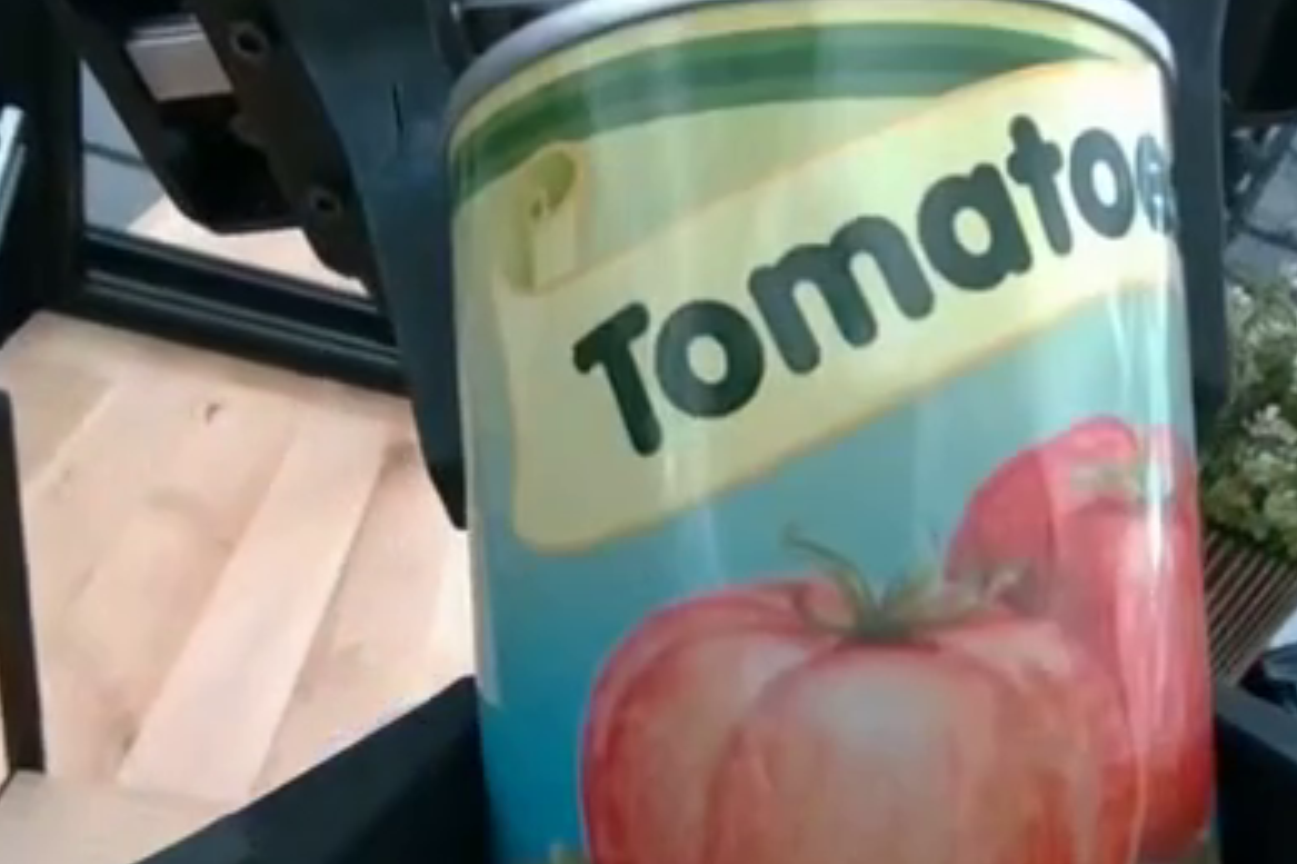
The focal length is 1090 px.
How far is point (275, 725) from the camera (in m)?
0.42
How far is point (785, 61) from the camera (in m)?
0.07
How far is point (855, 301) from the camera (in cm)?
7.5
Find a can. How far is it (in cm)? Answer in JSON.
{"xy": [821, 318], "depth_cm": 7.5}
